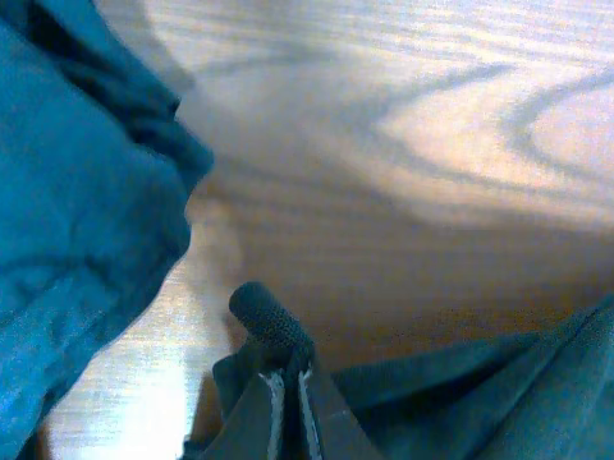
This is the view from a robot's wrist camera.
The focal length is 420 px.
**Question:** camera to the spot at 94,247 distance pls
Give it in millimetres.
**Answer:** 112 mm

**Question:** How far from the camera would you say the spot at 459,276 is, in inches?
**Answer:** 8.6 in

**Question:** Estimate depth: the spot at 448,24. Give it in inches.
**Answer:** 9.3 in

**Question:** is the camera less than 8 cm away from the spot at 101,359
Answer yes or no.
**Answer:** no

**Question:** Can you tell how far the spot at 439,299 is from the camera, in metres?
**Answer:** 0.215 m

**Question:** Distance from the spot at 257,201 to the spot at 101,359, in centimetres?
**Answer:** 10.5 cm

